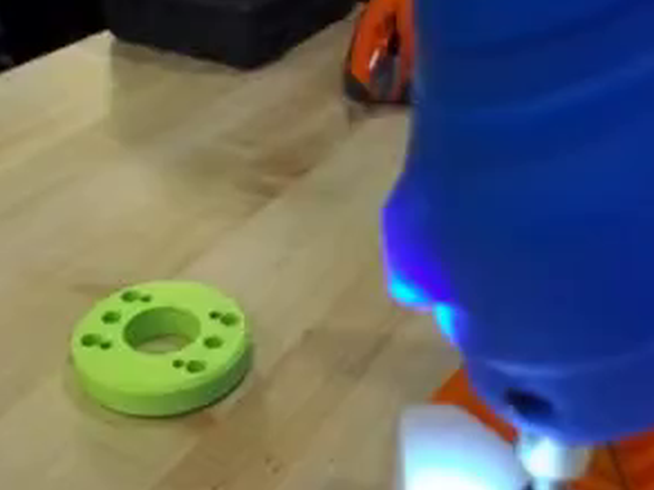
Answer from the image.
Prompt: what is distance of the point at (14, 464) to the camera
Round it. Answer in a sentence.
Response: From the lens, the point at (14, 464) is about 36 centimetres away.

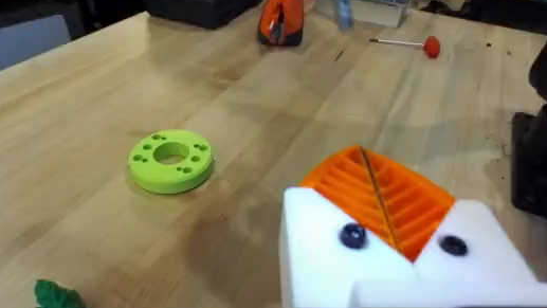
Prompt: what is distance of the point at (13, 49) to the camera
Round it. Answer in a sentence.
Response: From the lens, the point at (13, 49) is about 136 centimetres away.

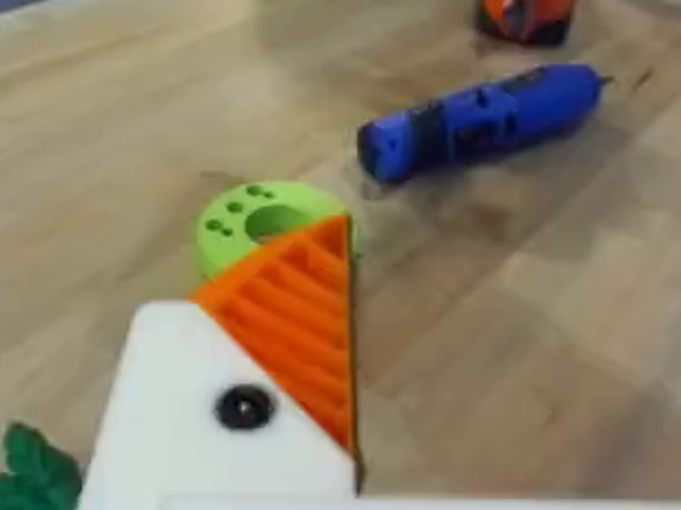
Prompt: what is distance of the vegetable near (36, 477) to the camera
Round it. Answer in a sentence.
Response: From the lens, the vegetable near (36, 477) is about 30 centimetres away.

